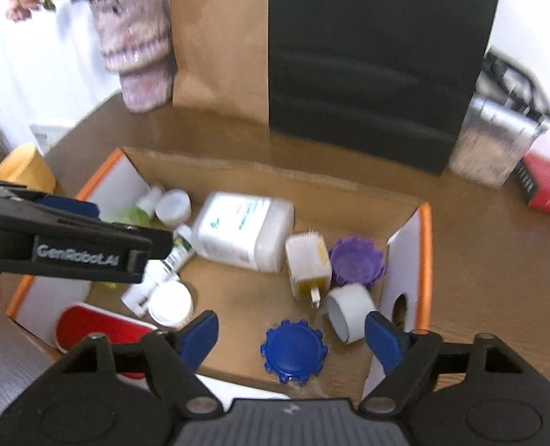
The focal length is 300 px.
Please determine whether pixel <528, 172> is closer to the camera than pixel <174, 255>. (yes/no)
No.
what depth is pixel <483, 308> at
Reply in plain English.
24.6 centimetres, roughly.
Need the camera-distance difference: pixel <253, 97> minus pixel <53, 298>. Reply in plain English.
by 19.2 centimetres
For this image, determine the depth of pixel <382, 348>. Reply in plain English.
10.3 centimetres, roughly.
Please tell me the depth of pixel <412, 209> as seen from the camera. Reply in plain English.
It's roughly 25.3 centimetres from the lens.
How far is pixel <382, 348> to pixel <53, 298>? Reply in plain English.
Somewhere around 29.2 centimetres.
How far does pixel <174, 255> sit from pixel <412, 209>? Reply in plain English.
Around 22.3 centimetres.
